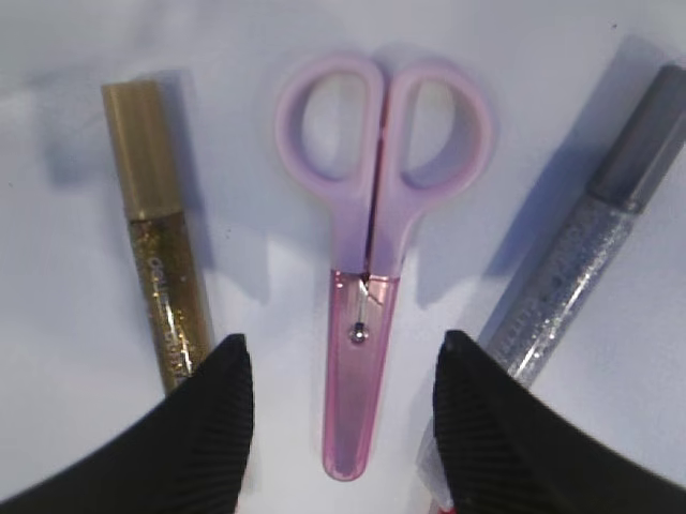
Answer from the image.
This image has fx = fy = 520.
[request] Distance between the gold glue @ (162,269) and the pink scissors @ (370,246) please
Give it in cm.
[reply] Approx. 5.4 centimetres
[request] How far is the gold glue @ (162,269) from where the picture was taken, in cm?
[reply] Approx. 13.6 centimetres
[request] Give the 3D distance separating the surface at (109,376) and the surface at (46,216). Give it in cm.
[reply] Approx. 5.2 centimetres
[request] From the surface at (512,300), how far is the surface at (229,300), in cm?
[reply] Approx. 7.9 centimetres
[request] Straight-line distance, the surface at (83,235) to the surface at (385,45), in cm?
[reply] Approx. 9.6 centimetres
